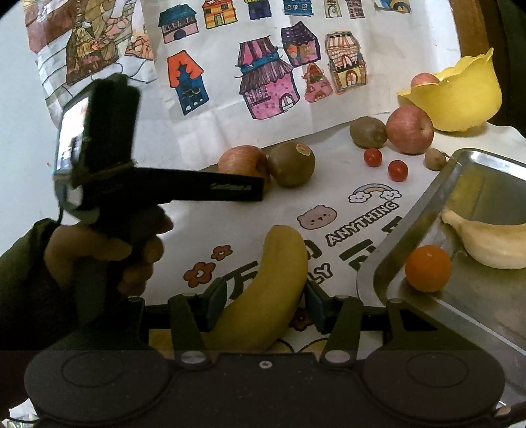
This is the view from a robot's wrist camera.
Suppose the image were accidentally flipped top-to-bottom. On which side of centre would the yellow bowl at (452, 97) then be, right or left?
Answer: right
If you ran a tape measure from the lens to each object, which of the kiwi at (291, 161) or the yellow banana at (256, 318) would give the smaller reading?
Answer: the yellow banana
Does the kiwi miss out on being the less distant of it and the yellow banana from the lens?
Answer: yes
